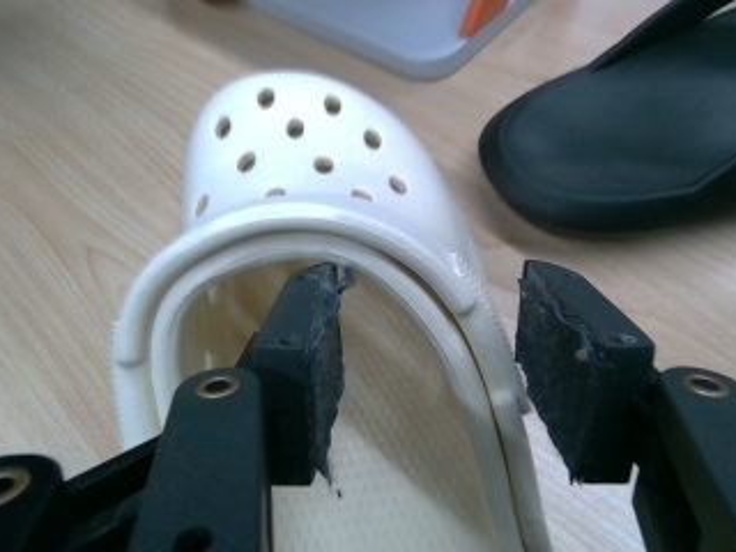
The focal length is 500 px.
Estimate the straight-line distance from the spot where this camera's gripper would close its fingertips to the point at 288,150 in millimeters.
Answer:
53

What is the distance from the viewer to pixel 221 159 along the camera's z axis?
13.0cm

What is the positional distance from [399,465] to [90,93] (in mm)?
296

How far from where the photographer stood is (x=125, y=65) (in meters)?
0.32

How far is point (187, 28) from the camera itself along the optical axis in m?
0.33

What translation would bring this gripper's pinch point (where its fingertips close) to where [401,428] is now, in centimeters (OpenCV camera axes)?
(-0.5, 3.4, 2.0)

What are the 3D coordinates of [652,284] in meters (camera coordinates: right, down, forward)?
(0.112, 0.003, 0.192)

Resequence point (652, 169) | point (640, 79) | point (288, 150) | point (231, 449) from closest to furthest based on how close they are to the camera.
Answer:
point (231, 449)
point (288, 150)
point (652, 169)
point (640, 79)

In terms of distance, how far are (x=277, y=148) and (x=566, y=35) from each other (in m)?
0.23

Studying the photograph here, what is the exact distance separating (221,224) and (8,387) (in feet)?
0.59

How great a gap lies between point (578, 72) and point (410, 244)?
186 mm

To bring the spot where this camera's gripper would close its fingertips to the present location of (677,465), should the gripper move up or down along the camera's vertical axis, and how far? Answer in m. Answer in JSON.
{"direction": "down", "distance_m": 0.017}

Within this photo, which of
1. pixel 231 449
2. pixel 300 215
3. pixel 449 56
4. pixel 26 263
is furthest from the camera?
pixel 449 56

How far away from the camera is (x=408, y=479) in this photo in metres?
0.13

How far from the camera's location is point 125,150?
275 millimetres

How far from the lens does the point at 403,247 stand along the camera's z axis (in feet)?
0.29

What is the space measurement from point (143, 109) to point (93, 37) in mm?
94

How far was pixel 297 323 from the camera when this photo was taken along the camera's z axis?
0.258 ft

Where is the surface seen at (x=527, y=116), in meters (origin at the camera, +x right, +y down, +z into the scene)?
(0.069, -0.069, 0.213)

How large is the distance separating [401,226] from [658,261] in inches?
6.12

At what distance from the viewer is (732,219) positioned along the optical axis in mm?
202

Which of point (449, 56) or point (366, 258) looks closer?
point (366, 258)

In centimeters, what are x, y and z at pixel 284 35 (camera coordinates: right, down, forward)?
(-5.2, -14.9, 31.1)

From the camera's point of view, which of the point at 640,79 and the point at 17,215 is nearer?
the point at 640,79

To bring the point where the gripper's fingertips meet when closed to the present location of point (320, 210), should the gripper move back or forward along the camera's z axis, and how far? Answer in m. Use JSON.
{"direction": "back", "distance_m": 0.023}

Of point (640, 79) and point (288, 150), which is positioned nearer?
point (288, 150)

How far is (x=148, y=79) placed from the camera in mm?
305
